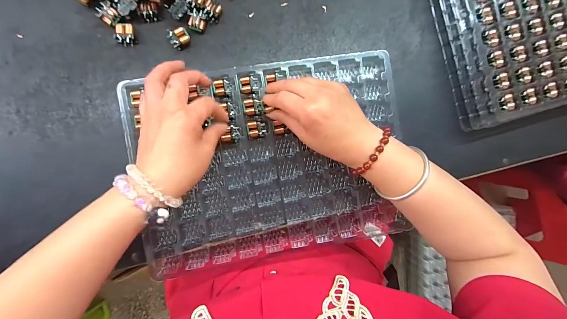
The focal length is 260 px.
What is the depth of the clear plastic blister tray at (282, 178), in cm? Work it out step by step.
Opposite edges: (128, 161), (398, 117)
Actual size ≈ 34.6 cm
Size in the image = √((398 - 128)² + (161 - 117)²) = 274 px
Depth = focal length · actual size / size in the image = 260 · 34.6 / 274 = 32.8 cm
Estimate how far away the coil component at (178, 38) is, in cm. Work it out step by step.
Opposite edges: (172, 29), (182, 49)
Actual size ≈ 2.8 cm
Size in the image = √((182 - 172)² + (49 - 29)²) = 22 px
Depth = focal length · actual size / size in the image = 260 · 2.8 / 22 = 33.1 cm
